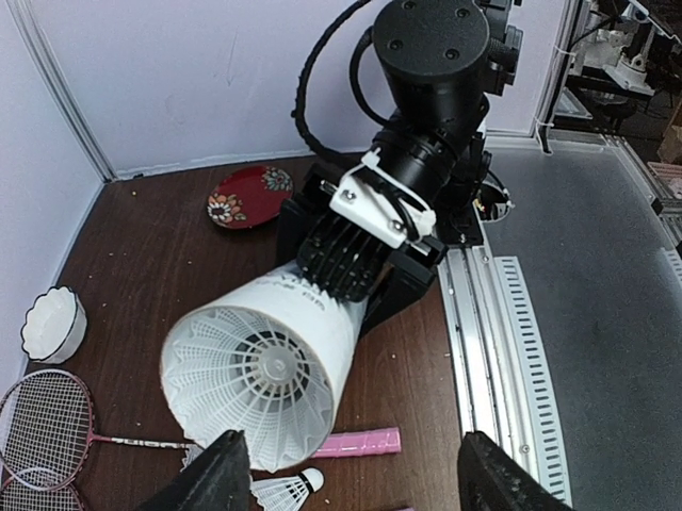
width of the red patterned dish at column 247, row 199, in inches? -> About 6.2 inches, judging by the image.
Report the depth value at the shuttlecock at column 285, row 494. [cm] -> Close to 31.2 centimeters.
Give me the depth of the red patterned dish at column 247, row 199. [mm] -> That's 610 millimeters.
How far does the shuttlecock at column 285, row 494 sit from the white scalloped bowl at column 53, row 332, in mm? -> Approximately 484 millimeters.
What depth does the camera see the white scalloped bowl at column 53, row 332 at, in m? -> 0.464 meters, roughly.
